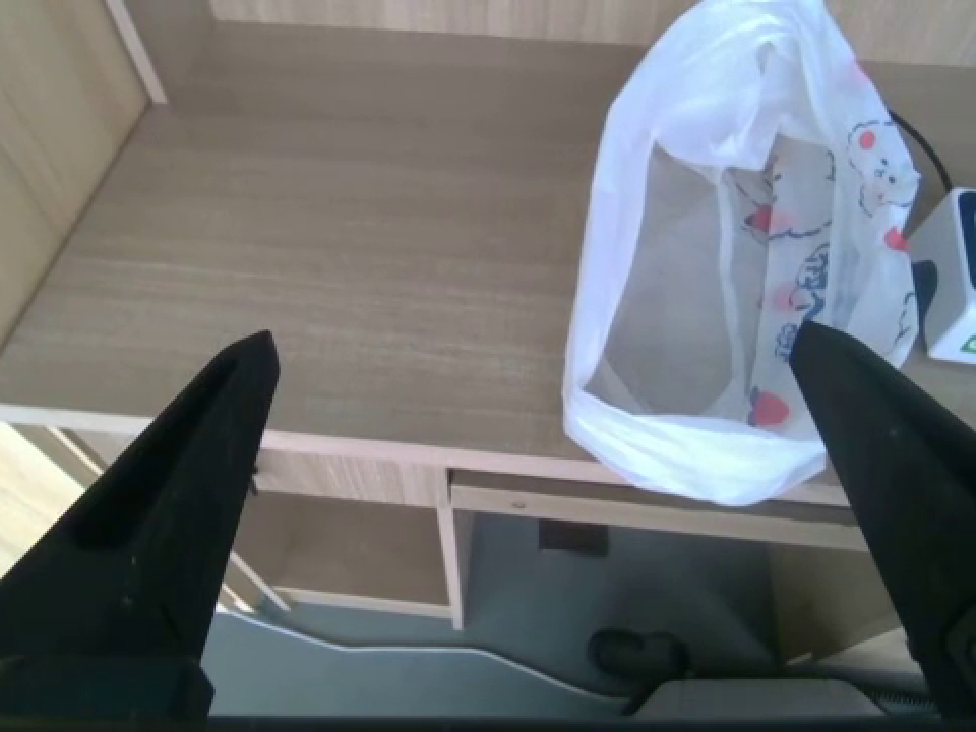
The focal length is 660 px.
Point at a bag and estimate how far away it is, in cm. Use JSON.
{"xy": [757, 179], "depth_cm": 54.5}
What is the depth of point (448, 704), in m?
0.987
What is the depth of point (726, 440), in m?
0.337
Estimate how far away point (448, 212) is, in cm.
53.5
